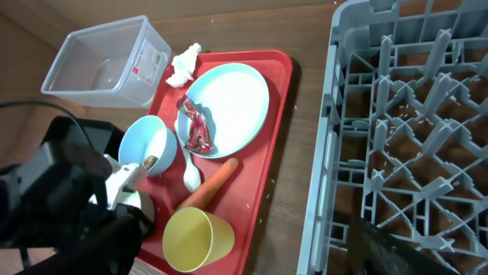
Would a rule saying the gripper must be to the right of the orange carrot at (199, 199), in the camera's view, be satisfied? yes
Annotating this image, I draw a line starting at the white spoon at (192, 180) and ending at the gripper. Does it head left or right? right
Which direction, right or left, do you sweep the white spoon at (192, 180) to get it farther from the gripper, as the camera sees it? left
